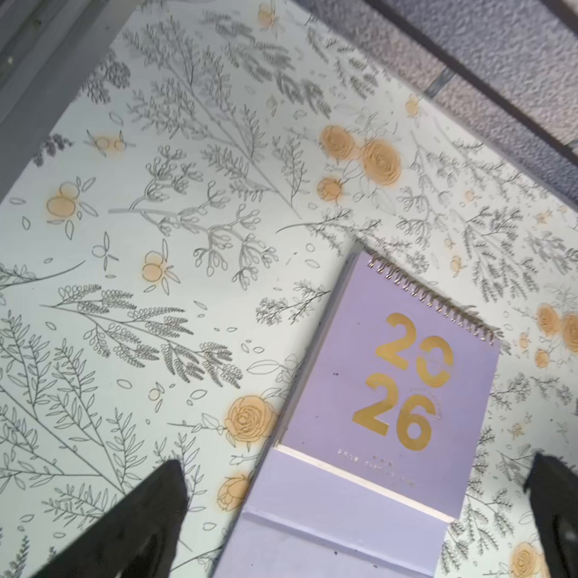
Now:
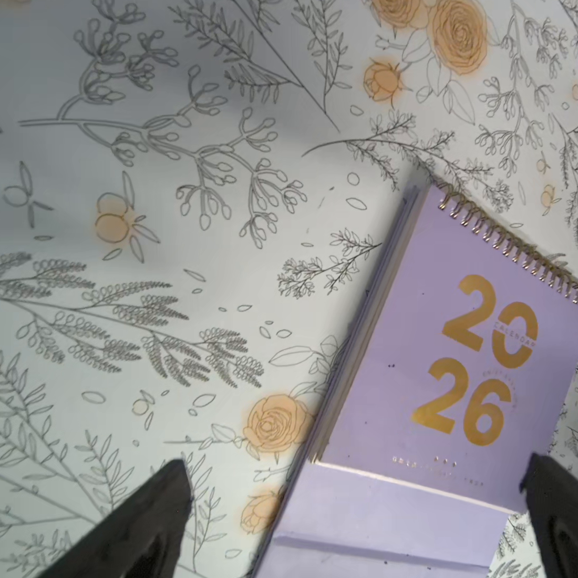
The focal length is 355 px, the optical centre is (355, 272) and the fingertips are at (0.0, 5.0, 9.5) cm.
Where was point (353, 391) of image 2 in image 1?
[306, 391]
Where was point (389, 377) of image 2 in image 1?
[333, 383]
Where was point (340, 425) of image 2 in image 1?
[296, 417]
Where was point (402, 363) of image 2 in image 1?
[343, 373]
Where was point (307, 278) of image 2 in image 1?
[276, 312]
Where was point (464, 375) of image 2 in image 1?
[394, 388]
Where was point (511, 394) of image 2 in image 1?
[436, 409]
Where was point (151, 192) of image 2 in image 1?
[178, 251]
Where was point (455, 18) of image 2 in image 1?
[378, 153]
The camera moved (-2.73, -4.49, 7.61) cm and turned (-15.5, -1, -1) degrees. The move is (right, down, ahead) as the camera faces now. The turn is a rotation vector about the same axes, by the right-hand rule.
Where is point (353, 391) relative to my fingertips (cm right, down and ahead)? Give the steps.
Same point in image 1: (306, 391)
Lens distortion: small
Corrected for the turn = (306, 391) rotated by (15.5, 1, 1) degrees = (313, 290)
Parallax in y = 290 − 391 = -101 px
Pixels from centre = 290 − 272 = 18 px
Depth = (focal length × move down − pixels from centre × move ahead) ÷ parallax = (355 × (-4.49) − 18 × 7.61) ÷ (-101) = (-1593.95 − 136.98) ÷ (-101) = -1730.93 ÷ (-101) = 17.1 cm
Right of the camera ≈ -0.1 cm
Down from the camera ≈ 5.4 cm
From the fingertips = (right, down, depth) − fingertips = (-0.1, 5.4, 17.1) − (0.0, 5.0, 9.5) = (-0.1, 0.4, 7.6) cm
If I closed now, would that point be between the fingertips? no
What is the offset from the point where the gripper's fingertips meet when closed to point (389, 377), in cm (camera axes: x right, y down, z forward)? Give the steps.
Same point in image 1: (333, 383)
Lens distortion: small
Corrected for the turn = (333, 383) rotated by (15.5, 1, 1) degrees = (339, 283)
Parallax in y = 283 − 377 = -94 px
Pixels from centre = 283 − 272 = 11 px
Depth = (focal length × move down − pixels from centre × move ahead) ÷ parallax = (355 × (-4.49) − 11 × 7.61) ÷ (-94) = (-1593.95 − 83.71) ÷ (-94) = -1677.66 ÷ (-94) = 17.8 cm
Right of the camera ≈ 1.7 cm
Down from the camera ≈ 5.0 cm
From the fingertips = (right, down, depth) − fingertips = (1.7, 5.0, 17.8) − (0.0, 5.0, 9.5) = (1.7, 0.0, 8.3) cm
If I closed now, would that point be between the fingertips? no
